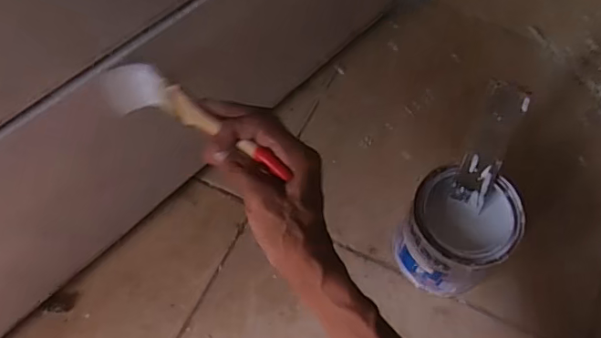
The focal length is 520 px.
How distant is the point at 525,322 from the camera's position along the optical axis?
1.815ft

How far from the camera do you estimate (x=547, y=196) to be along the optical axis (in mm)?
611

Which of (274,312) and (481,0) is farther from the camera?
(481,0)

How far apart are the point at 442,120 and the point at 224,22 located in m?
0.297

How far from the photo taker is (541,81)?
25.52 inches

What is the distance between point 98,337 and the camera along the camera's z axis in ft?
1.798

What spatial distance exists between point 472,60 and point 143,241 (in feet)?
1.598

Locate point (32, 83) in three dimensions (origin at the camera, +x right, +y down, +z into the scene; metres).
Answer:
(-0.189, -0.061, 0.380)

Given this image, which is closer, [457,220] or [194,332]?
[457,220]

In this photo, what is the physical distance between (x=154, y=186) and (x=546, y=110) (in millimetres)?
489

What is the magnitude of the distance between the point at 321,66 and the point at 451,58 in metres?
0.185

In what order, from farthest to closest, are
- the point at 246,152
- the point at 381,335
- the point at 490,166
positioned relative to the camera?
1. the point at 490,166
2. the point at 246,152
3. the point at 381,335

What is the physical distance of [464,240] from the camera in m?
0.480

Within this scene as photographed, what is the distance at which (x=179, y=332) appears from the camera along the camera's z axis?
0.550 meters

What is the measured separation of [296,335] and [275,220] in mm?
222

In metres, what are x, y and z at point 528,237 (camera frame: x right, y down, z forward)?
(0.267, 0.080, 0.588)

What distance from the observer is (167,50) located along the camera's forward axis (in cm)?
49.4

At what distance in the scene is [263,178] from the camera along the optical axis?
0.383 metres

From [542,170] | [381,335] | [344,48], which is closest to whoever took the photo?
[381,335]

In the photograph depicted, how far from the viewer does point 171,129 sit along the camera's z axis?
622 millimetres

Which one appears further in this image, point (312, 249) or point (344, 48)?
point (344, 48)

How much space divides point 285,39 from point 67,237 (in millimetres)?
332

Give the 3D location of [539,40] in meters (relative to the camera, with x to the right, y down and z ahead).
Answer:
(0.349, -0.188, 0.727)
